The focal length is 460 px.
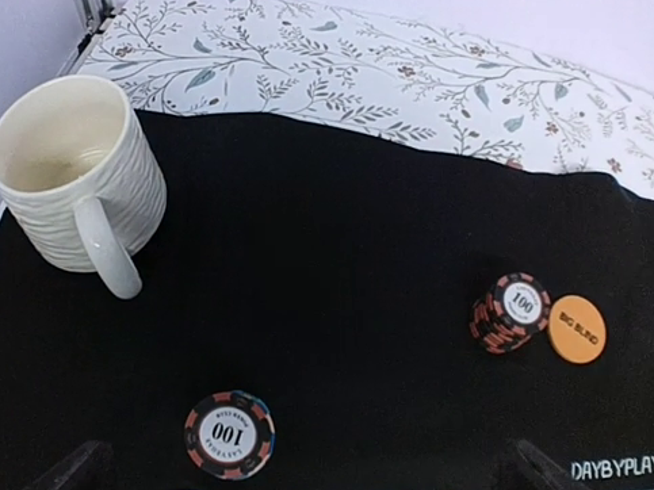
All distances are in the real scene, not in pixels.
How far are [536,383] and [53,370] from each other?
0.983ft

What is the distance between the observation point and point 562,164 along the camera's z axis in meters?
0.36

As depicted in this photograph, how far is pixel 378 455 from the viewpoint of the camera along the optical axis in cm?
23.9

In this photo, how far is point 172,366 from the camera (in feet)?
0.82

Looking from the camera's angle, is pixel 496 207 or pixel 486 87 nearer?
pixel 496 207

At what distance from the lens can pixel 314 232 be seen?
300mm

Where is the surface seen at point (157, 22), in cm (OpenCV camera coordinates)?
(-16.4, -21.9, 39.5)

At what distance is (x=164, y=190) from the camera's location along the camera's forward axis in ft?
0.96

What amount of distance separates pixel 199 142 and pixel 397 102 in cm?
16.4

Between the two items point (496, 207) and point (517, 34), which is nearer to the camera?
point (496, 207)

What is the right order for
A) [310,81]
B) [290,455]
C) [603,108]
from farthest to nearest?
[603,108] > [310,81] > [290,455]

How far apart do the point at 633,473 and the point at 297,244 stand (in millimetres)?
280

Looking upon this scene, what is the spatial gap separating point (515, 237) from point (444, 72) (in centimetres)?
17.3

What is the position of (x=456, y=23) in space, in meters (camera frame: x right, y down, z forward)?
(0.135, -0.225, 0.424)

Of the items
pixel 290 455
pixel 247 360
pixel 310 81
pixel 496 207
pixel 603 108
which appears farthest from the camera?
pixel 603 108

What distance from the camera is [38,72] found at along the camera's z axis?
0.37 m

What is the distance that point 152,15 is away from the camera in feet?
1.31

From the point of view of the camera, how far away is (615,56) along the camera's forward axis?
1.346 feet

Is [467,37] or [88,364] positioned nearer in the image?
[88,364]

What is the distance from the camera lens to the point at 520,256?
30.8 cm

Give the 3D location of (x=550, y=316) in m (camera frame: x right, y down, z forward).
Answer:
(0.152, 0.048, 0.287)

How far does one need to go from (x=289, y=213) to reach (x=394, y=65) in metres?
0.18

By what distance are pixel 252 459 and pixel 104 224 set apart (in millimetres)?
134
